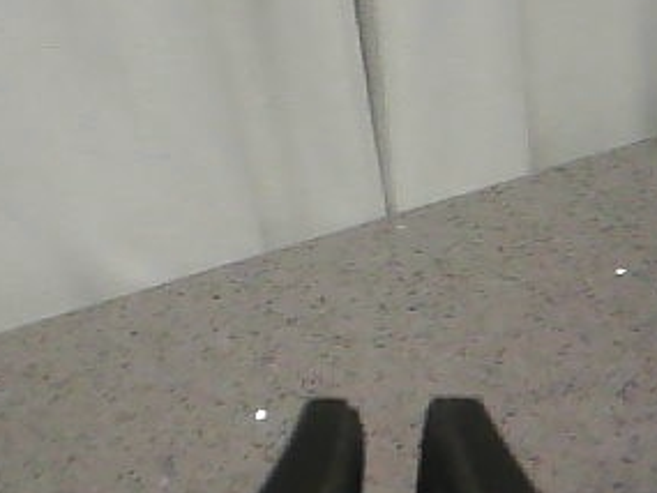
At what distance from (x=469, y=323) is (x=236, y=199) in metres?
0.14

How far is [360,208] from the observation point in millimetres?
616

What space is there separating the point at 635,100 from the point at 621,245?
0.408 feet

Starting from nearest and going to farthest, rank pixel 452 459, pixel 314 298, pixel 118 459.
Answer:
pixel 452 459 < pixel 118 459 < pixel 314 298

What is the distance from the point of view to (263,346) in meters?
0.54

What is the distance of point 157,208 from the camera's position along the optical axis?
22.43 inches

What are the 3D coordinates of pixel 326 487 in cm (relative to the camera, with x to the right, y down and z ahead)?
(0.0, 1.9, 9.3)

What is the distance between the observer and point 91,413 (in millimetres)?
515

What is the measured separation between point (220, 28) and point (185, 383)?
0.545 ft

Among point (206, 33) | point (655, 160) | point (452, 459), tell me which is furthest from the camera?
point (655, 160)

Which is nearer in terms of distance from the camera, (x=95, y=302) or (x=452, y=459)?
(x=452, y=459)

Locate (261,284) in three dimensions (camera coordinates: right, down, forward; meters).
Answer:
(-0.034, 0.019, 0.584)

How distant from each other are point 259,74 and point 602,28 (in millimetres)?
210

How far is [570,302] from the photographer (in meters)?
0.55

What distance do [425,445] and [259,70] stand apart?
1.539 ft

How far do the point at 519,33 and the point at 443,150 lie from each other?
7.6 cm

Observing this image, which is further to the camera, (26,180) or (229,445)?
(26,180)

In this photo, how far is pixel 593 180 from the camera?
2.106 ft

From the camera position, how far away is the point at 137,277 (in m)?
0.59

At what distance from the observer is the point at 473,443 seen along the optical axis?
102 millimetres

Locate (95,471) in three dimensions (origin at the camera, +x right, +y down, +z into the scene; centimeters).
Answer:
(-9.5, 9.2, 48.5)

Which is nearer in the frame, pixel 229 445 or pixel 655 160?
pixel 229 445

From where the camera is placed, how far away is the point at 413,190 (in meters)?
0.62
